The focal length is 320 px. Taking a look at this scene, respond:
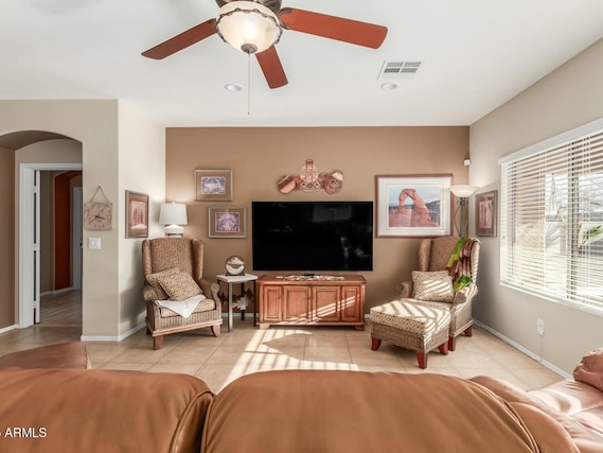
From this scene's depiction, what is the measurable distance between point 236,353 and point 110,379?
9.57ft

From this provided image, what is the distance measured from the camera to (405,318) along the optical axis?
3.07 meters

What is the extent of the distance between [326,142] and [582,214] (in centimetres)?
298

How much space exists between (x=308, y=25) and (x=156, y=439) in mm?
1926

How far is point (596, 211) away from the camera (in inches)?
95.9

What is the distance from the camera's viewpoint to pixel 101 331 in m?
3.71

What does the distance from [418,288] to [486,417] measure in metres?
3.48

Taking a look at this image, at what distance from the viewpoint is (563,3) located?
2.00 metres

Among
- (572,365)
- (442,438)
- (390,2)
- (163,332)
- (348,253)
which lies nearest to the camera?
(442,438)

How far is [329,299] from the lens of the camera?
4035 mm

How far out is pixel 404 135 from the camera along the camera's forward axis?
449 cm

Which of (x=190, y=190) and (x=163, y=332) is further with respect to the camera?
(x=190, y=190)

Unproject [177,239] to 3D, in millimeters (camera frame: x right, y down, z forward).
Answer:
(-1600, 163, 4228)

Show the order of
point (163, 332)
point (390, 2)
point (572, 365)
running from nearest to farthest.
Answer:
point (390, 2) < point (572, 365) < point (163, 332)

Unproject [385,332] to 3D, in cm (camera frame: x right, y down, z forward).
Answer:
(85, 107, 323)

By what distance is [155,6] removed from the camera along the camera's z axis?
7.00ft

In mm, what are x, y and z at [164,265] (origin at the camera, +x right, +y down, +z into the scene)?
(-1694, 485, 4063)

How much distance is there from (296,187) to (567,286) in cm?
319

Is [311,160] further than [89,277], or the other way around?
[311,160]

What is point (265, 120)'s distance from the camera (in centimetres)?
435

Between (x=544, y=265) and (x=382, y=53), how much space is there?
2.47m

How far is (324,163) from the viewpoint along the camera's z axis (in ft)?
14.9

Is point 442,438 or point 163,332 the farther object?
point 163,332
